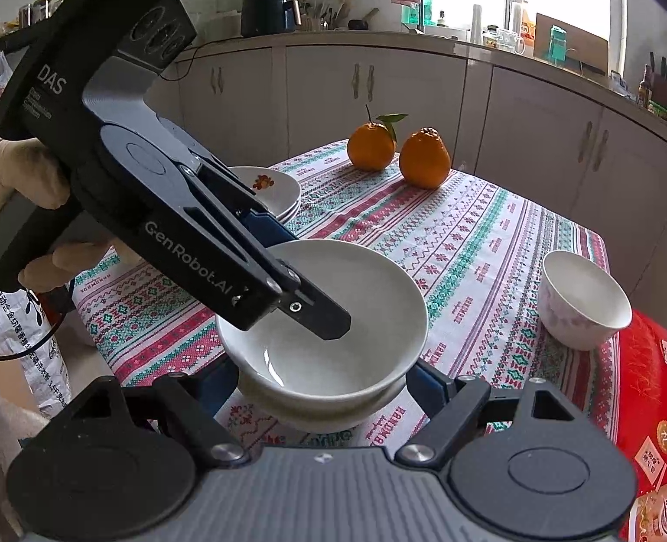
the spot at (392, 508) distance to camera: 4.1 cm
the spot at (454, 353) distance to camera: 24.2 cm
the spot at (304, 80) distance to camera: 117.8 cm
